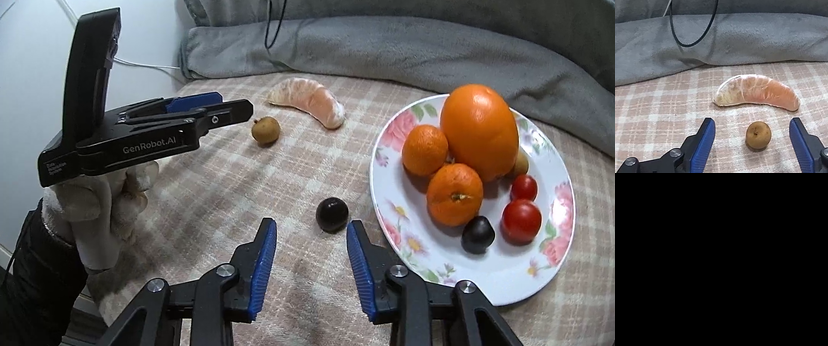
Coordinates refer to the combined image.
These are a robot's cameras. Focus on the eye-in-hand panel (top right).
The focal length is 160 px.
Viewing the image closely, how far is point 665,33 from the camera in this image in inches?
8.79

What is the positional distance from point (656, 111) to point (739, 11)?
0.656 ft

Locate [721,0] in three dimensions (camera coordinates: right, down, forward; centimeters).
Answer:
(-0.4, -13.5, 23.1)

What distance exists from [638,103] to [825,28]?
34.0 cm

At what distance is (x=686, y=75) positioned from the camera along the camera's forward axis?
0.785 feet

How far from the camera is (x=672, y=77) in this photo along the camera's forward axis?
0.236 meters

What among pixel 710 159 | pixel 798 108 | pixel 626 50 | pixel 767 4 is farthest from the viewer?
pixel 767 4

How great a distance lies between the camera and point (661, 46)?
0.725 ft

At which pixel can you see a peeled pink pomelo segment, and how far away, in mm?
(757,92), 199 mm

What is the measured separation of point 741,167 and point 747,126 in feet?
0.164

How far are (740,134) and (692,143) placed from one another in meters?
0.092

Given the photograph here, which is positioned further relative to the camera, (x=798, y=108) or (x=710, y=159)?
(x=798, y=108)

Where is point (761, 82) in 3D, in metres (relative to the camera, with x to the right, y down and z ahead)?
(0.050, -0.004, 0.198)

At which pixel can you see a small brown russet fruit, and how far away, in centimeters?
(758, 135), 14.8 centimeters

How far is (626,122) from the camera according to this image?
0.597 ft

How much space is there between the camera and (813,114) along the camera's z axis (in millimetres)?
189

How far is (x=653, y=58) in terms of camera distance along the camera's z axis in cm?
22.3

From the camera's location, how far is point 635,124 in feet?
0.592

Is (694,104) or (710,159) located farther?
(694,104)
